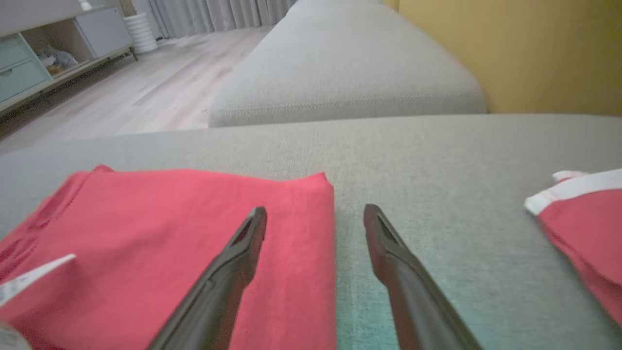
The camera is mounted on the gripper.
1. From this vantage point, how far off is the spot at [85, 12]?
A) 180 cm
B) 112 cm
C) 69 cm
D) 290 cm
A
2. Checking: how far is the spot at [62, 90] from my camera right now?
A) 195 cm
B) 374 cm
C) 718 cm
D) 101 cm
A
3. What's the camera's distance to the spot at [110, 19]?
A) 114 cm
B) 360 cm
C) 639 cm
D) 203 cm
D
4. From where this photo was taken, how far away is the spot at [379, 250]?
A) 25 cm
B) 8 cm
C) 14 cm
B
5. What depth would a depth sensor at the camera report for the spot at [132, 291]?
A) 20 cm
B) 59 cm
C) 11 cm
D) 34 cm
C
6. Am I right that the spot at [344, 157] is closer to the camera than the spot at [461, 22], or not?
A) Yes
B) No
A
